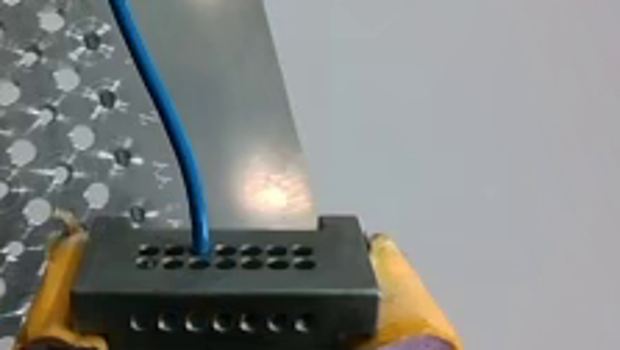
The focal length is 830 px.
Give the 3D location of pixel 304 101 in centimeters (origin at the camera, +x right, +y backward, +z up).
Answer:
(-0.2, -30.7, 2.7)

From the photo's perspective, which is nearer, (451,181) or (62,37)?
(62,37)

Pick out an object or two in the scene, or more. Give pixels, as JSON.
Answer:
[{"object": "blue cable", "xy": [132, 29]}, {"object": "black connector", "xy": [226, 284]}]

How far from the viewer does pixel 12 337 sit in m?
0.258

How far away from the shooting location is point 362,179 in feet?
1.035

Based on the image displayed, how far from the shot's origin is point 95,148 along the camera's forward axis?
268 mm

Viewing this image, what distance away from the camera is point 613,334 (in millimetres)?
350

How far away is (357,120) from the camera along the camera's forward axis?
0.314 m

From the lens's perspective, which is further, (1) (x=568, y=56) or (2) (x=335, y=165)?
(1) (x=568, y=56)

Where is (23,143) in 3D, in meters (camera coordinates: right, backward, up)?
(-0.092, -0.261, 0.010)

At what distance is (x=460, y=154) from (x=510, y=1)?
6.3 centimetres

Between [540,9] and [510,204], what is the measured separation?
7.7 centimetres

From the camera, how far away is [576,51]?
0.345 m

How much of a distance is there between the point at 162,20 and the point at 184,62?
0.016m

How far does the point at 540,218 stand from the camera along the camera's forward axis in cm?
33.9

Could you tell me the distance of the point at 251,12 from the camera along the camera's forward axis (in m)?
0.287

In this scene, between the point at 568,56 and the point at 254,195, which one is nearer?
the point at 254,195

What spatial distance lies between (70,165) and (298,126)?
86 mm
